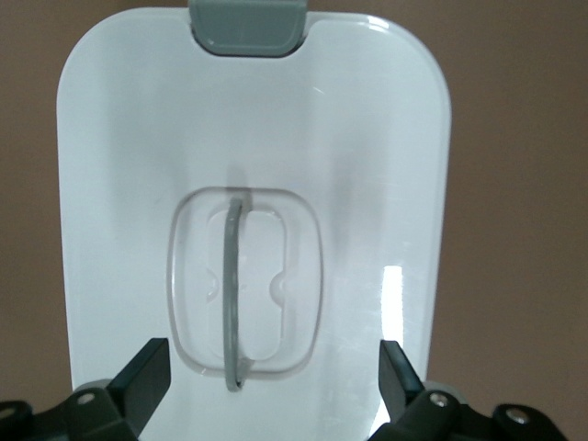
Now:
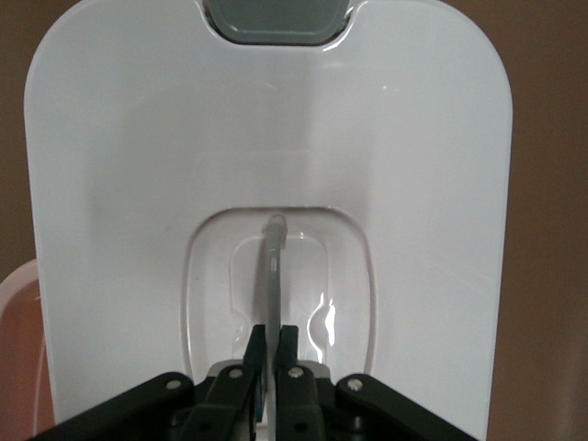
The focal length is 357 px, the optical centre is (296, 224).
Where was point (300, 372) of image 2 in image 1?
on the gripper
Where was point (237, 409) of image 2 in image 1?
on the gripper
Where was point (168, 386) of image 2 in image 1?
on the gripper
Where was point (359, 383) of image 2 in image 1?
on the gripper
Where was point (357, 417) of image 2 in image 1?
on the gripper
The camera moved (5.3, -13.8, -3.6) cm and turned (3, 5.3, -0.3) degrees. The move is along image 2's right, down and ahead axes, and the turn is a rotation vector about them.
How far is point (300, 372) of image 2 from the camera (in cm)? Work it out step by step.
Same point in image 1: it moves with the camera, so can't triangulate
Estimated depth ≈ 11.8 cm
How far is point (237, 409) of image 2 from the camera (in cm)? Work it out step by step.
Same point in image 1: it moves with the camera, so can't triangulate
Estimated depth ≈ 9.4 cm
